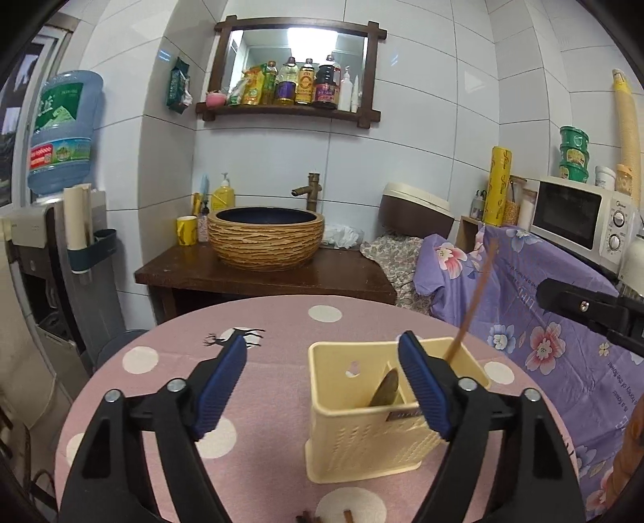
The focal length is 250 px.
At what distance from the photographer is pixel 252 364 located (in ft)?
1.18

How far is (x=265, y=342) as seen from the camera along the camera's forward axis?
1.364 ft

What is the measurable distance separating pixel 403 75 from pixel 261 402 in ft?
4.12

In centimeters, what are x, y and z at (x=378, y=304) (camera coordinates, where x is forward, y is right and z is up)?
(58.1, 13.4, -8.2)

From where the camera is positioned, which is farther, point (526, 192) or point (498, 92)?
point (498, 92)

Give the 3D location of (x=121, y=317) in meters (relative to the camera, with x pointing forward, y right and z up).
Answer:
(0.705, -0.777, -0.183)

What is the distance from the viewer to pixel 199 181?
0.94 meters

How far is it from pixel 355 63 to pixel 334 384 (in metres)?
1.18

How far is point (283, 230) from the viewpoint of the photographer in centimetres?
63.0

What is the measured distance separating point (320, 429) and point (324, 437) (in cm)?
1.1

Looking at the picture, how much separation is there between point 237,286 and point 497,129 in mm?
1425

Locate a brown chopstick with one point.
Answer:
[469, 310]

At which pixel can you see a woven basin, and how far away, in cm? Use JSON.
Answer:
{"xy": [266, 237], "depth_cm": 62.3}

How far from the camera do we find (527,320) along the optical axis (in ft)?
1.94

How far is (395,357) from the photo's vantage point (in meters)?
0.20

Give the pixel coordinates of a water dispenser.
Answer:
(52, 225)

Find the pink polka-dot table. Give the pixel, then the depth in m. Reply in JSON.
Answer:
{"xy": [262, 318], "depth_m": 0.482}

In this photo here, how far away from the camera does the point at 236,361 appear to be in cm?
9.6

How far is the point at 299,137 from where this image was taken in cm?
91.3

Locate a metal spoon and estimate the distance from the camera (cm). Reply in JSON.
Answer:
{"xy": [384, 390], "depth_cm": 19.0}

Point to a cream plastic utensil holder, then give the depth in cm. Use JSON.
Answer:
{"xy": [362, 439], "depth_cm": 15.0}

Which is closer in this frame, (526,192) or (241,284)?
(241,284)

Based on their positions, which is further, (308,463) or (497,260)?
(497,260)
